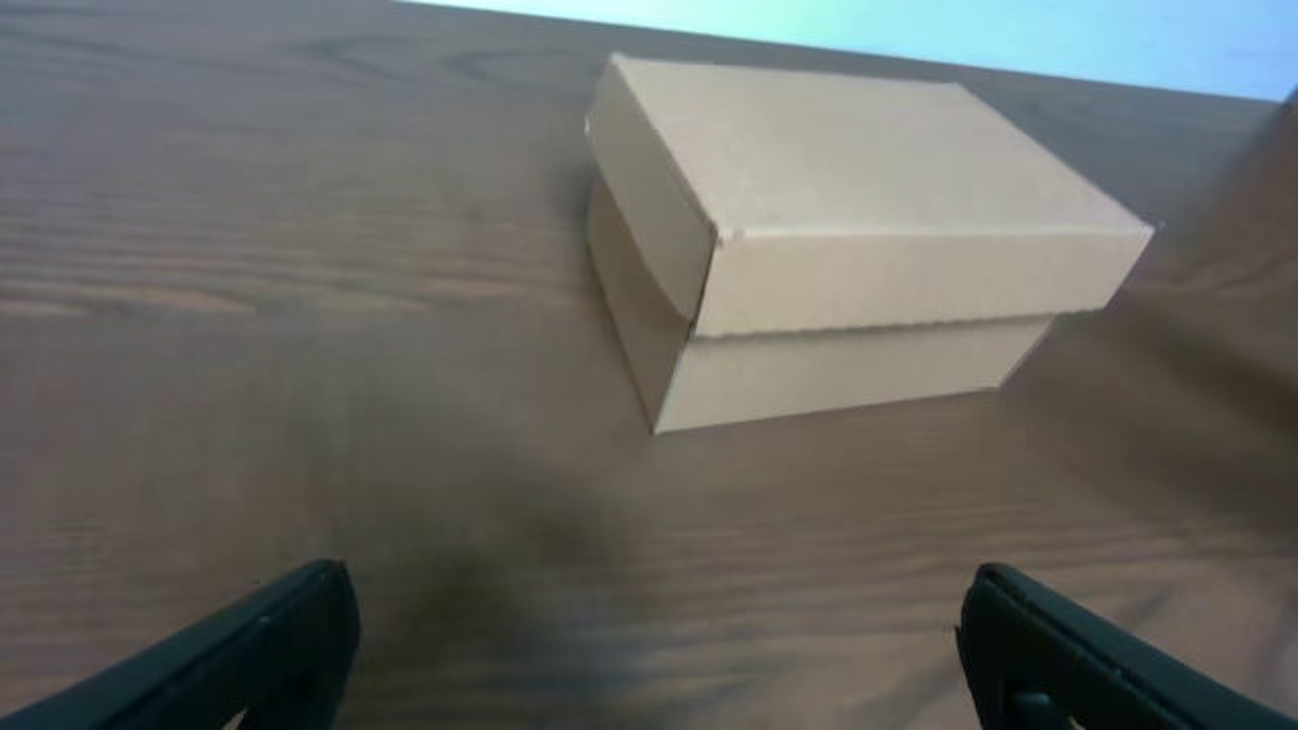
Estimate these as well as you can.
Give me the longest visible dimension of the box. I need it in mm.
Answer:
242 millimeters
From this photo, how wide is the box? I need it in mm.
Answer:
154 millimeters
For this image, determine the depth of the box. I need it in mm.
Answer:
216 millimeters
